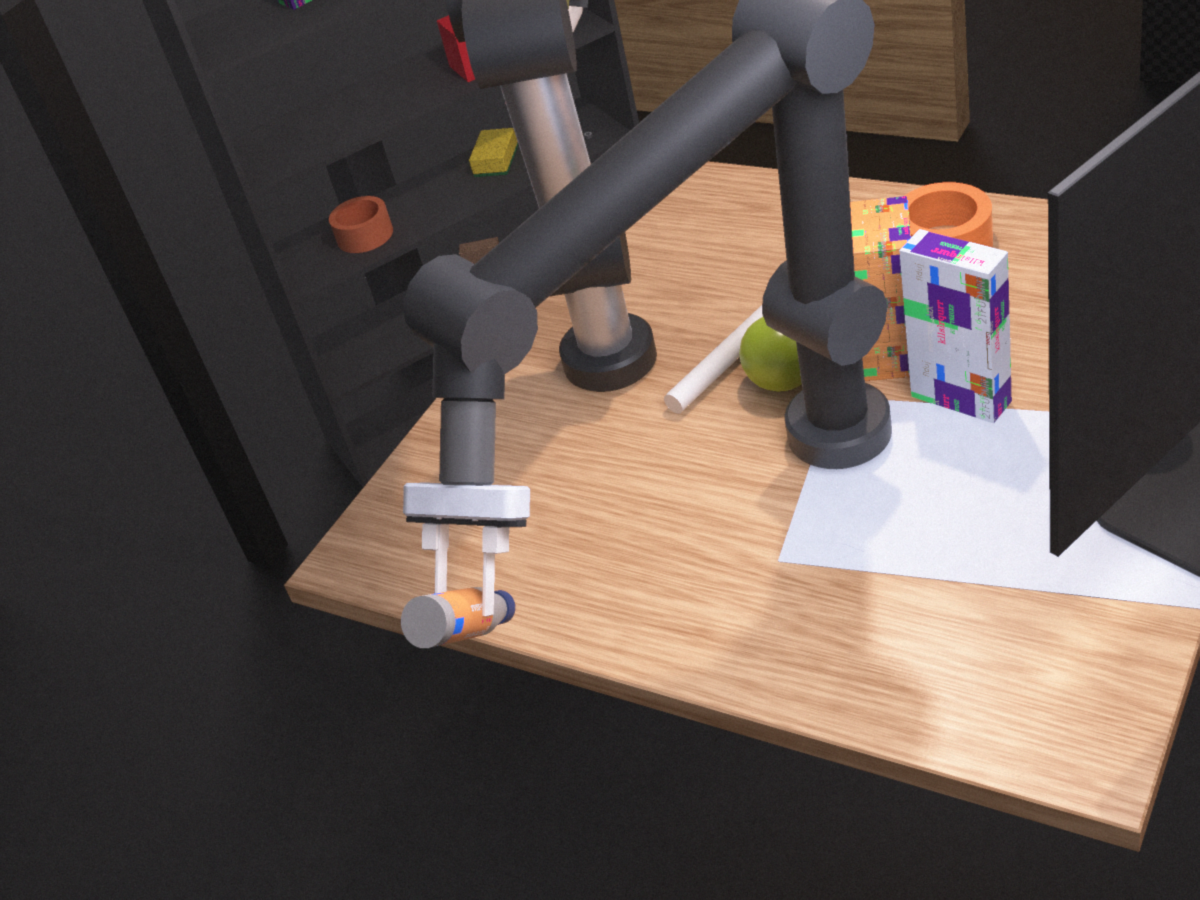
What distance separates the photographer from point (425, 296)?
1309mm

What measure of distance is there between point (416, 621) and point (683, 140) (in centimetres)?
44.6

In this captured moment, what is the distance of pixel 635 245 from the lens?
1891 millimetres

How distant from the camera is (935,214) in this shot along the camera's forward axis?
70.50 inches

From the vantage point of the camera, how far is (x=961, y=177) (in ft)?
10.606

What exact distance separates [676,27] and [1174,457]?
2257 mm

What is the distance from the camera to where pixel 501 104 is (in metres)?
3.837

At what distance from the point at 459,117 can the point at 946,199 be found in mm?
2244

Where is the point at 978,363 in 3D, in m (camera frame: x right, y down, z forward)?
(0.363, -0.083, 1.502)

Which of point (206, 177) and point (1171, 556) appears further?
point (206, 177)

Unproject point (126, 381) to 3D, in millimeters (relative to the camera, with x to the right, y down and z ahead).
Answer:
(-988, -143, 3273)

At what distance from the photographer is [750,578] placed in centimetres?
145.5

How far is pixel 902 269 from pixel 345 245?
54.31 inches

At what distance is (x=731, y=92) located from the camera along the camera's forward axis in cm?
126.7

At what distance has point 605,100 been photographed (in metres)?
2.810

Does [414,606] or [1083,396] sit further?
[414,606]

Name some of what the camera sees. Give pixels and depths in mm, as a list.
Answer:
- bottle [453, 616]: 1269 mm

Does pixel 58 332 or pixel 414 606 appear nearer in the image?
pixel 414 606
